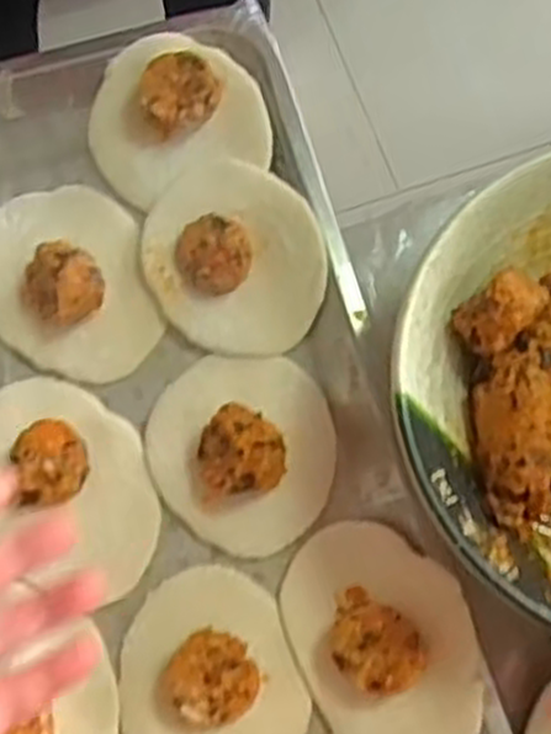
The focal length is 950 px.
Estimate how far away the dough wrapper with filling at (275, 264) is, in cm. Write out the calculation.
Edge pixels: (233, 158), (233, 354)
Real span ≈ 10.0 cm
Apparent span = 354 - 158 = 196 px
Distance = focal length × real span / apparent span = 950 × 10.0 / 196 = 48.5 cm
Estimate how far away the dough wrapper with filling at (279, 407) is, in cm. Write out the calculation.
Edge pixels: (240, 358), (240, 558)
Real span ≈ 9.6 cm
Apparent span = 558 - 358 = 200 px
Distance = focal length × real span / apparent span = 950 × 9.6 / 200 = 45.6 cm
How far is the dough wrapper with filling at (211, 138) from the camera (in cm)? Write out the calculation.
Edge pixels: (89, 148), (260, 89)
Real span ≈ 9.4 cm
Apparent span = √((260 - 89)² + (148 - 89)²) = 181 px
Distance = focal length × real span / apparent span = 950 × 9.4 / 181 = 49.3 cm
